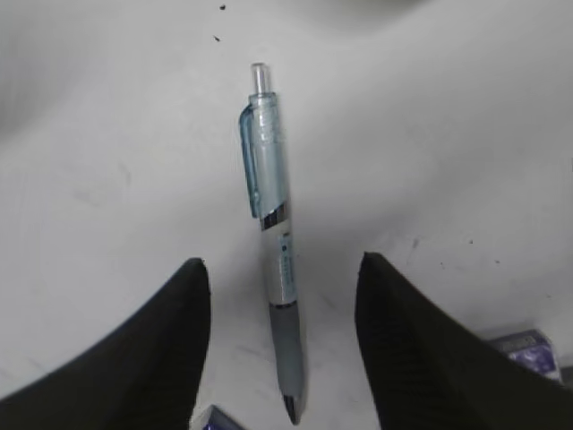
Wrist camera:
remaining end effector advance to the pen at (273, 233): 4.3 cm
